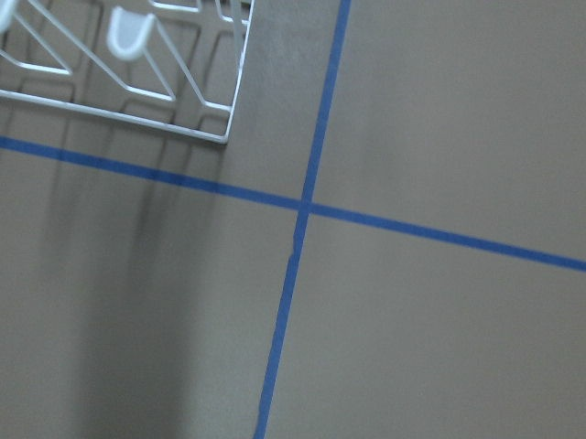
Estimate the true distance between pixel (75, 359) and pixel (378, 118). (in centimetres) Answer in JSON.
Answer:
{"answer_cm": 33.9}
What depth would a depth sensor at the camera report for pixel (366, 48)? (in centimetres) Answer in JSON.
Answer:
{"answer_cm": 39.5}
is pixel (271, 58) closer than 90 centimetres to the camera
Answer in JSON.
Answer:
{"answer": true}
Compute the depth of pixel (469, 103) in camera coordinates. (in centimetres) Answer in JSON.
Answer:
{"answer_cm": 40.4}
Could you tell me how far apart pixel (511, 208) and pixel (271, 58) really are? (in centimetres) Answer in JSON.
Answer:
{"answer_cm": 26.6}
